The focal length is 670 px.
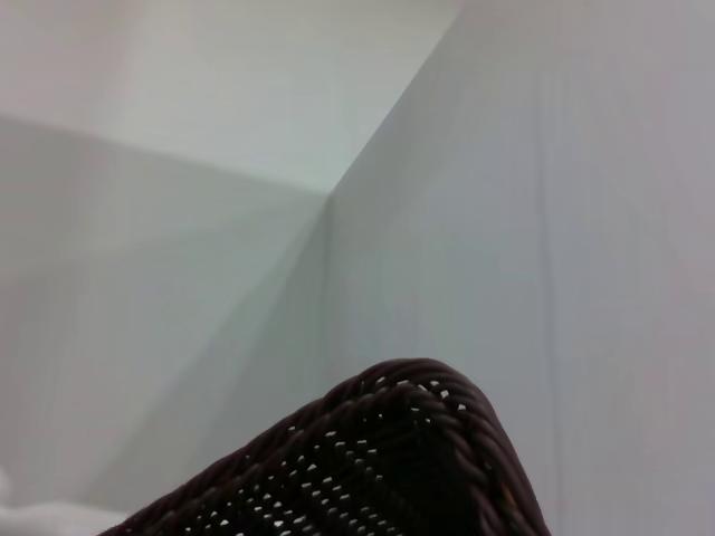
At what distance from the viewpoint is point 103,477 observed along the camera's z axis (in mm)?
1166

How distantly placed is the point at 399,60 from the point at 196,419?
1.047 m

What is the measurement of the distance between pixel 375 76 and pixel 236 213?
1.803ft

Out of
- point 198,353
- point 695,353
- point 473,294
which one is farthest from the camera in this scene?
point 198,353

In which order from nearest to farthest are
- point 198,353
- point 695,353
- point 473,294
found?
point 695,353
point 473,294
point 198,353

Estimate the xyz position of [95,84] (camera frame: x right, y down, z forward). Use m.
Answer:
(-0.566, -0.390, 1.434)

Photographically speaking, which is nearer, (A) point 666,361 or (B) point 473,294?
(A) point 666,361

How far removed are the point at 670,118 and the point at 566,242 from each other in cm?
17.8

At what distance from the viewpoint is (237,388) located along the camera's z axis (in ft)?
4.312

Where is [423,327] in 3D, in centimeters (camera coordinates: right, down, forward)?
(9.5, 9.4, 109.1)

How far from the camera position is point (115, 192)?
1.370m

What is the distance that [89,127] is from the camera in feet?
4.587

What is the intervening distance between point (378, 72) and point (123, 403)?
40.05 inches

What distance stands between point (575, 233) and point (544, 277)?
0.069 m

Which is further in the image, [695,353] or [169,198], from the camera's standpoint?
[169,198]

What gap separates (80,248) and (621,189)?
996 millimetres

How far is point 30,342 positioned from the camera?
3.955 feet

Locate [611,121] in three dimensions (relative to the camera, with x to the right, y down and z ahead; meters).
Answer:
(0.281, -0.170, 0.778)

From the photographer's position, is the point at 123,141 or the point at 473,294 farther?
the point at 123,141

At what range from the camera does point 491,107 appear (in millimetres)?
1050

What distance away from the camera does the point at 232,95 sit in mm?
1556

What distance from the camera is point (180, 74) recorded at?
1520mm

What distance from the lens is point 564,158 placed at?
0.843 meters
